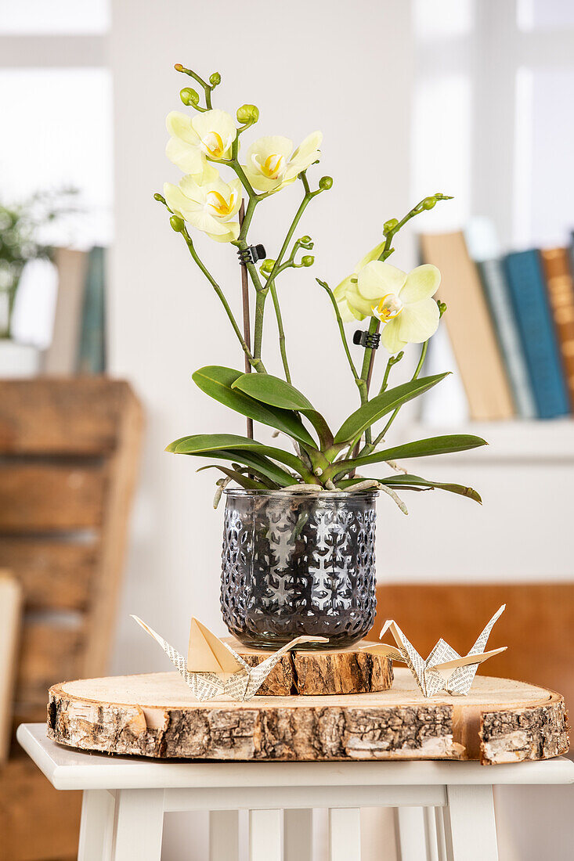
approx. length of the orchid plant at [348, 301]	34.8 centimeters
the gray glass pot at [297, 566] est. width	11.3 centimeters
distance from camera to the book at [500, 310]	170.7 centimeters
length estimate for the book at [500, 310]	25.5 centimeters
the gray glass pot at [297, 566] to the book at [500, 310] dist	82.3 centimeters
